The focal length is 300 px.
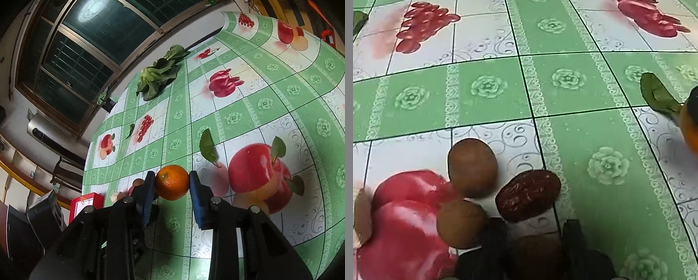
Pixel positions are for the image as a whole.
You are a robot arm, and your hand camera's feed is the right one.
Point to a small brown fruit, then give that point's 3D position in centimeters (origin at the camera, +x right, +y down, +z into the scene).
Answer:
(537,258), at (0.4, 4.5, 10.8)

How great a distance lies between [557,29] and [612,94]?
0.081m

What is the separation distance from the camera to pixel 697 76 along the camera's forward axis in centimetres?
20.1

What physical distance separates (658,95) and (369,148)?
179mm

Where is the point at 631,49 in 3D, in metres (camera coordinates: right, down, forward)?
(0.081, -0.071, 0.217)

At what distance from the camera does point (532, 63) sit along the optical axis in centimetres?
20.1

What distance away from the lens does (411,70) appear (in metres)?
0.196

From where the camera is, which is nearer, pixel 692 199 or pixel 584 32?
pixel 692 199

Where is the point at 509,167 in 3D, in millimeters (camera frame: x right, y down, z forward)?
(-8, 13, 149)

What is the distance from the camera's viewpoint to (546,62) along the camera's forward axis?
20.1 centimetres

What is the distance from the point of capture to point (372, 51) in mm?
214

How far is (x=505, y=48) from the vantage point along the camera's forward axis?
0.692 feet

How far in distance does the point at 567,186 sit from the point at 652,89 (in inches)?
3.71

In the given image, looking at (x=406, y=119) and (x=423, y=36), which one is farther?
(x=423, y=36)

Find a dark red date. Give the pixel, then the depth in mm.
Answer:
(528,196), 126 mm

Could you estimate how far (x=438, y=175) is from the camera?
14.5 centimetres

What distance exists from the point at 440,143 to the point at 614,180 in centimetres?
9.2

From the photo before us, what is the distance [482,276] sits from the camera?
0.280ft

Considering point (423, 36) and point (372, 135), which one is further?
point (423, 36)
